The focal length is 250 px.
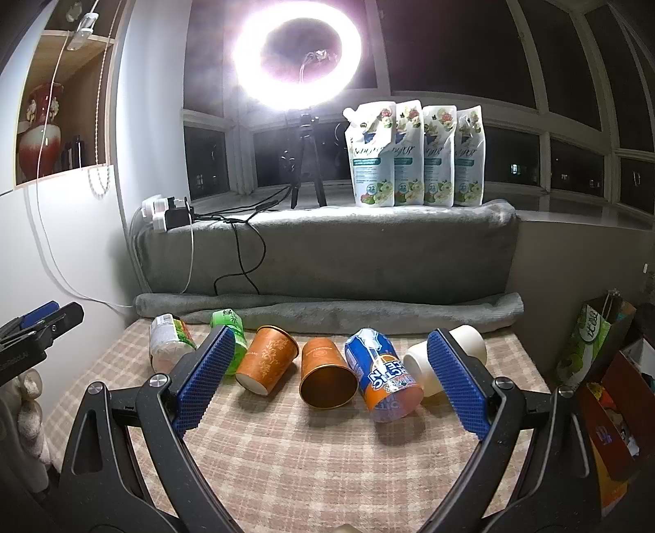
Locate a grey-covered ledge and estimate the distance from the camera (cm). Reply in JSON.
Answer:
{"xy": [327, 250], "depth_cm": 42.5}

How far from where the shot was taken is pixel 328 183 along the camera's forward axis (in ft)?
3.818

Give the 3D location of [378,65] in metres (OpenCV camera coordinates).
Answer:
(0.225, -0.874, 0.883)

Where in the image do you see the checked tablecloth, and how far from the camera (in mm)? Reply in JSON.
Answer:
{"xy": [311, 463], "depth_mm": 202}

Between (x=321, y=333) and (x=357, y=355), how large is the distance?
136 millimetres

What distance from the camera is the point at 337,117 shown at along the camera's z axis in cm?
101.1

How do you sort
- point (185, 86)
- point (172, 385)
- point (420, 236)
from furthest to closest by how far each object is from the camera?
1. point (185, 86)
2. point (420, 236)
3. point (172, 385)

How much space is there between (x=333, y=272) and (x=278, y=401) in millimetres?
231

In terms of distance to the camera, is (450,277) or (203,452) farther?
(450,277)

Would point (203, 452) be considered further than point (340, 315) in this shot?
No

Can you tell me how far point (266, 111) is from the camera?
102.8cm

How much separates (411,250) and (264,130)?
1043 millimetres

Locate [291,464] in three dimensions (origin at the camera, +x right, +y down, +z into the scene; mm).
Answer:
(-40, 218, 200)

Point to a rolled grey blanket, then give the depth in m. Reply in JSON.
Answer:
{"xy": [327, 308], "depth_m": 0.422}

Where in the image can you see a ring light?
[297, 53]

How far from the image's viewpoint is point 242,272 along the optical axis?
1.481ft

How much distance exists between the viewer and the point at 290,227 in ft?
1.383

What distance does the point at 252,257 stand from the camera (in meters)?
0.448

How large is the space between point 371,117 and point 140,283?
2.297ft

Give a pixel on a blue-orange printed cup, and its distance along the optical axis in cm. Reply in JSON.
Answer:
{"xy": [382, 375], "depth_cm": 25.1}

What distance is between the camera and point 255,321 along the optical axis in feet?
1.440

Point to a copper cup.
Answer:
(325, 373)

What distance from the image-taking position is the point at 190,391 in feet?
0.227
